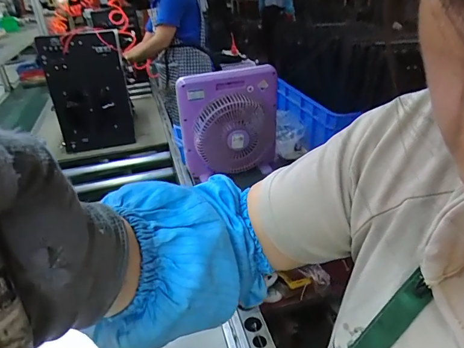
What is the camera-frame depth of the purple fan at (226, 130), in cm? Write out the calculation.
Edge pixels: (226, 70), (226, 174)
Real span across the view ≈ 33.8 cm
Span in pixels = 174 - 70 = 104 px
Focal length ≈ 360 px
Distance = focal length × real span / span in pixels = 360 × 33.8 / 104 = 117.0 cm
